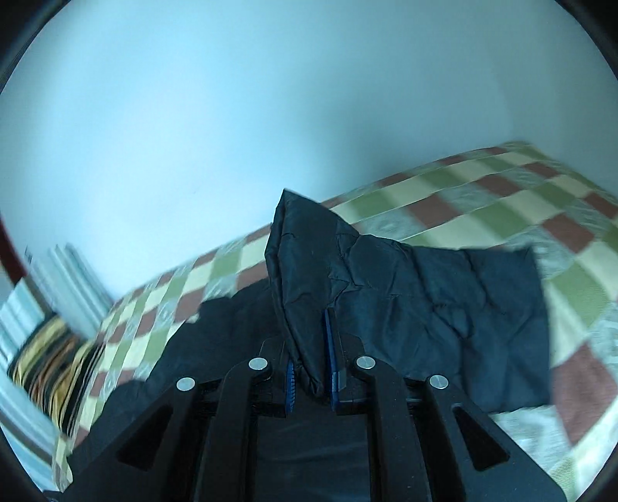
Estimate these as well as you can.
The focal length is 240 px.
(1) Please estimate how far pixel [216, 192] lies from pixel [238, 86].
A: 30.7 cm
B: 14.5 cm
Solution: A
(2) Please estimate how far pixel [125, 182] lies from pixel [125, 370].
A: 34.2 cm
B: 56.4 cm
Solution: B
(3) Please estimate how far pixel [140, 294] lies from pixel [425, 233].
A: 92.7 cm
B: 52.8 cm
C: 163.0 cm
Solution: A
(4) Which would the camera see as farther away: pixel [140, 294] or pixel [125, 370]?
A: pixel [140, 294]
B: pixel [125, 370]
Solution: A
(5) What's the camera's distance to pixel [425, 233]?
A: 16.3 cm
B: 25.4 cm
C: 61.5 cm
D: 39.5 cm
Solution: D
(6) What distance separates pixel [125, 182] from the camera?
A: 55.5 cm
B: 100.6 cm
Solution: A
